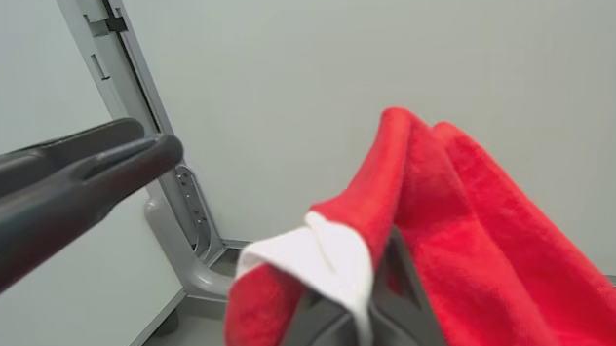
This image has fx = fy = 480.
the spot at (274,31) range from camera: 640 mm
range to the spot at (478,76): 554 mm
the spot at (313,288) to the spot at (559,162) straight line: 568 mm
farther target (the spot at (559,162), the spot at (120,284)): The spot at (120,284)
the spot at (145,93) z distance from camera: 789 mm
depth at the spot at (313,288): 83 mm
